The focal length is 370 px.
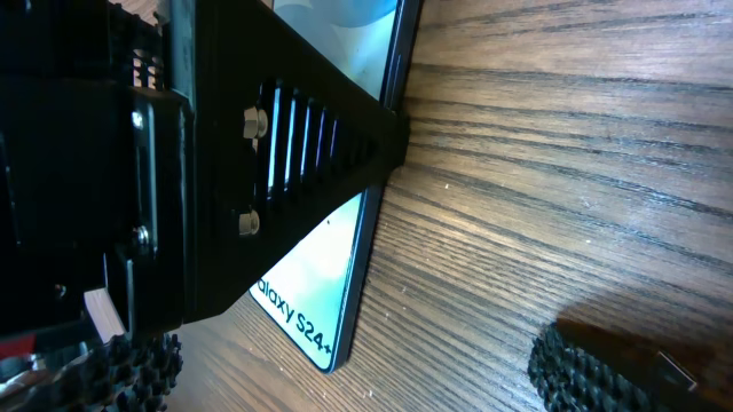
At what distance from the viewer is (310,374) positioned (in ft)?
0.59

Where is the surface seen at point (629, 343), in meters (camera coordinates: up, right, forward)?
(-0.032, 0.062, 0.085)

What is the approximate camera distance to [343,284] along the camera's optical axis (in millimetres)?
148

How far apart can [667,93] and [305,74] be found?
0.08 m

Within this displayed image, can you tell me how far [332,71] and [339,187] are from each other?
0.03 meters

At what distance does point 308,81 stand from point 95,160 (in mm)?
46

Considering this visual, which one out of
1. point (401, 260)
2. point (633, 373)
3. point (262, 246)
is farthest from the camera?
point (401, 260)

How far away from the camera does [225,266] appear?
82 mm

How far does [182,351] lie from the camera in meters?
0.31

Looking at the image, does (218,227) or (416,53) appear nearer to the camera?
(218,227)

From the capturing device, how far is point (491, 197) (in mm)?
105

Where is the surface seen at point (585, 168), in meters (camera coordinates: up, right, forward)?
(0.008, 0.053, 0.088)

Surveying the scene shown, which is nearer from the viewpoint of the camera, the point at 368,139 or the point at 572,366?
the point at 572,366

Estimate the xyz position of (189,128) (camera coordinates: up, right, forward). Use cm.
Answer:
(1.4, -3.3, 7.0)

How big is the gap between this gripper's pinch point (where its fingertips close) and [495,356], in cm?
4.3

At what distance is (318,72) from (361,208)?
0.06 meters

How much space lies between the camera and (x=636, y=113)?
80 millimetres

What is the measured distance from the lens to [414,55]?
119 millimetres

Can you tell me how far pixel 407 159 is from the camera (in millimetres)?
125

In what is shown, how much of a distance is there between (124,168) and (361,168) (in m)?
0.06

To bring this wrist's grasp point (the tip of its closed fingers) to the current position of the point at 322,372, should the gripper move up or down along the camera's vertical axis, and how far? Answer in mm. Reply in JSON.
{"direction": "down", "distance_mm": 40}

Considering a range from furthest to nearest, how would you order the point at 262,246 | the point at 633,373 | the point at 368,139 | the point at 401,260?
the point at 401,260, the point at 368,139, the point at 262,246, the point at 633,373

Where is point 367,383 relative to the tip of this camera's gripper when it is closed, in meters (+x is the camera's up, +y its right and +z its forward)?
(-0.038, 0.002, 0.056)

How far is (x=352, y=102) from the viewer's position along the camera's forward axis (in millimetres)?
99

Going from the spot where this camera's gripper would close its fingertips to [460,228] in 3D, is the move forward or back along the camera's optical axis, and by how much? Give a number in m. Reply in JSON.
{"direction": "forward", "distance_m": 0.019}

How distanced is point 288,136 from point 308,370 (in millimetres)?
133
